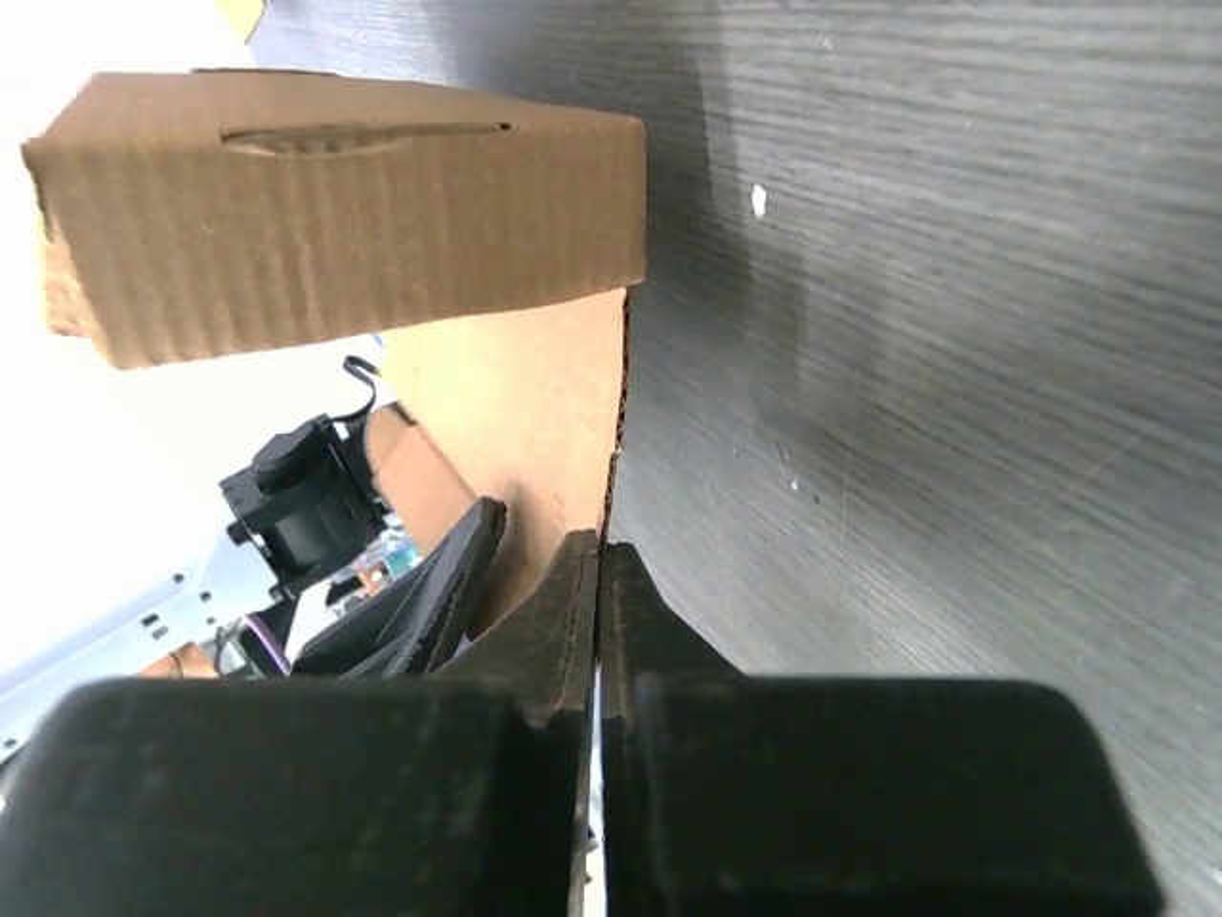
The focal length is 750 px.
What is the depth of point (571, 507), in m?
0.167
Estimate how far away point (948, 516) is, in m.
0.123
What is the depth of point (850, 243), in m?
0.113
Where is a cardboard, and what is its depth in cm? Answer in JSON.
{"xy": [231, 211], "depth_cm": 9.4}
